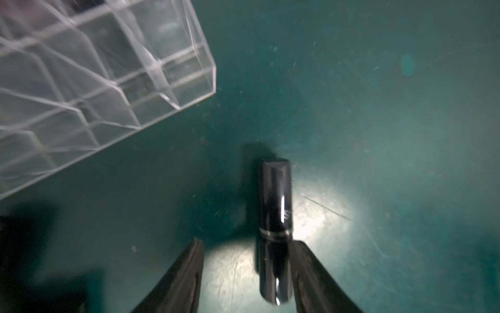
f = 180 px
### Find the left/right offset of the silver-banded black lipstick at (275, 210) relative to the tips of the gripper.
0.6 inches right

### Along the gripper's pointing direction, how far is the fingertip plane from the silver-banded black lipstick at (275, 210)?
0.4 inches

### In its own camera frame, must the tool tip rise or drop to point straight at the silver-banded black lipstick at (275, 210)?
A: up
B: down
A: up

